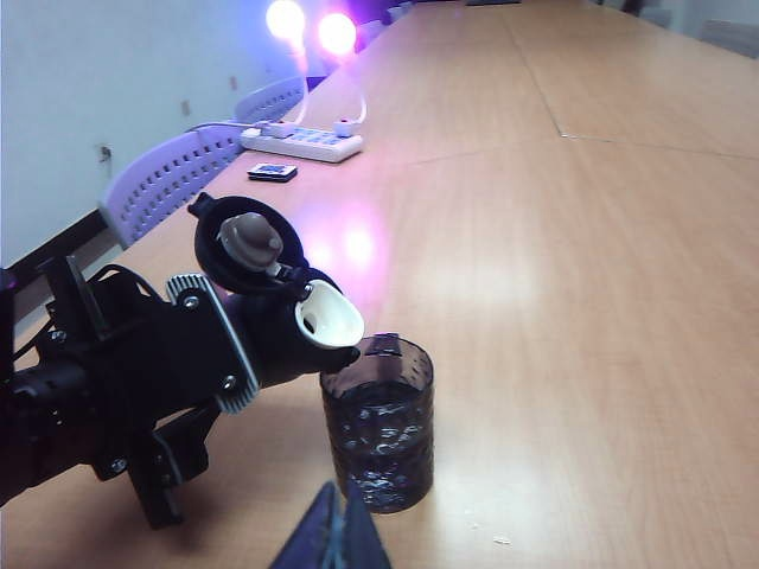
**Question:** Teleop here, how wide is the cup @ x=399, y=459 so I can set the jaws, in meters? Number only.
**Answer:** 0.070

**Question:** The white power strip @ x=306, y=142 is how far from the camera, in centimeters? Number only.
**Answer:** 112.6

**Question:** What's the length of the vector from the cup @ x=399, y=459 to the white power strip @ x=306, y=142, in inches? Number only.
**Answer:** 34.9

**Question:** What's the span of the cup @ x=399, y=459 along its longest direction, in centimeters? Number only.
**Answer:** 12.1

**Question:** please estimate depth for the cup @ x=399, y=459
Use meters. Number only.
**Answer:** 0.358

